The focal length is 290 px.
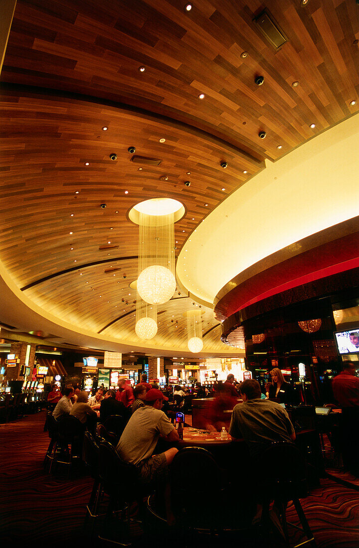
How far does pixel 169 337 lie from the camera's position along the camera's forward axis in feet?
73.8

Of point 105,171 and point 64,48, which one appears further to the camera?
point 105,171

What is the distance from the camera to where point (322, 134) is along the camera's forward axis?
5.10 metres

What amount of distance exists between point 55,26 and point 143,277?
12.6 feet

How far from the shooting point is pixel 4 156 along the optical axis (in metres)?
4.78

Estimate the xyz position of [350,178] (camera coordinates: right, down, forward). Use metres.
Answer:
(3.17, -1.78, 5.39)

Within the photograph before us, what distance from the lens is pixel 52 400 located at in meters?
9.49

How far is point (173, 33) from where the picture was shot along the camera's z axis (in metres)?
3.33

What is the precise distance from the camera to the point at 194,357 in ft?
95.6

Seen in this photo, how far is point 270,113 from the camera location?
14.4 feet

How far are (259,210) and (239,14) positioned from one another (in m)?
4.21

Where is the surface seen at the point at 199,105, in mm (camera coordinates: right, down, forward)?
(288, -2467, 4250)

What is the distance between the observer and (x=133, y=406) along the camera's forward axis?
4824 mm

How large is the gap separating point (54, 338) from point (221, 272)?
36.6 feet

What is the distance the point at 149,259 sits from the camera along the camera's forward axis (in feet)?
33.3

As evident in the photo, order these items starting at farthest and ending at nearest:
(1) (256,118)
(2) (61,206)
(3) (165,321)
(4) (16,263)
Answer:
1. (3) (165,321)
2. (4) (16,263)
3. (2) (61,206)
4. (1) (256,118)

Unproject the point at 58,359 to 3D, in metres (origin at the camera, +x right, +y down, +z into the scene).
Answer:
(-9.13, 6.46, 21.95)

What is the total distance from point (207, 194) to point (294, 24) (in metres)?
3.43

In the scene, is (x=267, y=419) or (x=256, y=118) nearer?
(x=267, y=419)

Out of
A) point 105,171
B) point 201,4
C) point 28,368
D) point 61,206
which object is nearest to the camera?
point 201,4

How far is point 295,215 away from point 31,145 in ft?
17.7

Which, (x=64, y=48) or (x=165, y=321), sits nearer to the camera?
(x=64, y=48)

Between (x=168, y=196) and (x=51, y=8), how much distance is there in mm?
3829
